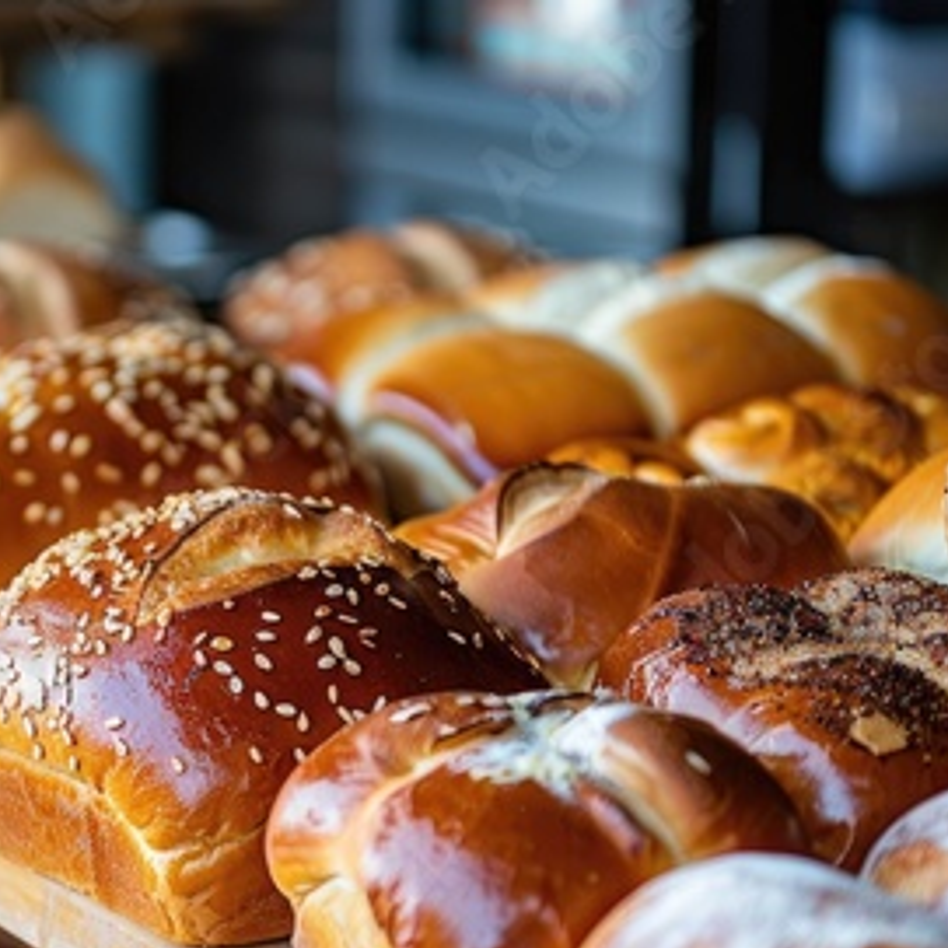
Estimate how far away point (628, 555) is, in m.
1.778
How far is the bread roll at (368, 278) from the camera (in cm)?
301.0
